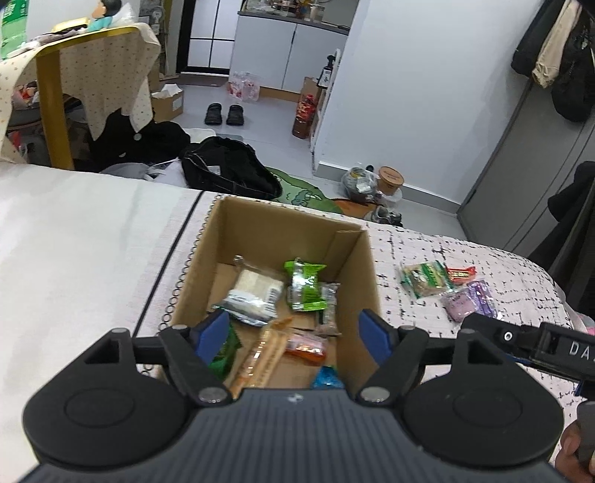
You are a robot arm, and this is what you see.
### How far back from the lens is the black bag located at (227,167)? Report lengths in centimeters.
About 93.0 cm from the camera.

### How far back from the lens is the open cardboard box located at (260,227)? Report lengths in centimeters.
About 28.6 cm from the camera.

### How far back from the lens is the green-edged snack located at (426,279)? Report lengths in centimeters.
About 36.2 cm from the camera.

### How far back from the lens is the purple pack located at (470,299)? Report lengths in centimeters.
About 32.9 cm from the camera.

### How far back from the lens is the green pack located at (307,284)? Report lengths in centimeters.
About 28.3 cm from the camera.

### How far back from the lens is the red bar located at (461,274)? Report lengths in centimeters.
About 38.2 cm from the camera.

